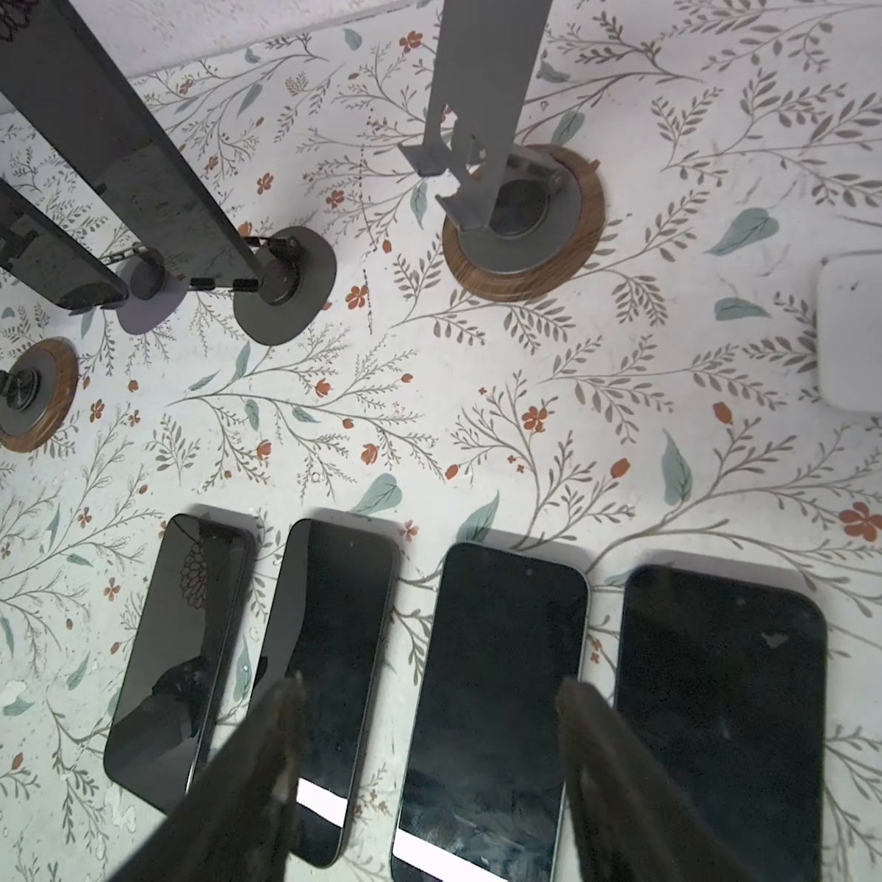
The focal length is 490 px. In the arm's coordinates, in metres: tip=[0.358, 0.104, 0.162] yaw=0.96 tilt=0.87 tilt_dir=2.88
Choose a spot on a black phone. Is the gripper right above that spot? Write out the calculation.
Black phone: at (174, 678)
Going straight down, the gripper lands at: (546, 651)
Gap right in the image ≈ -0.218 m
Gap up in the image ≈ -0.018 m
Image right, in the arm's axes = (cos(yaw), sin(yaw)) = (cos(0.96), sin(0.96)) = (0.574, 0.819)
Image up, in the arm's axes = (-sin(yaw), cos(yaw)) = (-0.819, 0.574)
Move = gap right × image right + gap up × image up = -0.218 × (0.574, 0.819) + (-0.018) × (-0.819, 0.574) = (-0.110, -0.189) m
Target = tip + move = (0.358, 0.104) + (-0.110, -0.189) = (0.248, -0.085) m
Length of the move = √((-0.110)² + (-0.189)²) = 0.219 m
Lined up (within 0.02 m)? 0.219 ≥ 0.02, so no
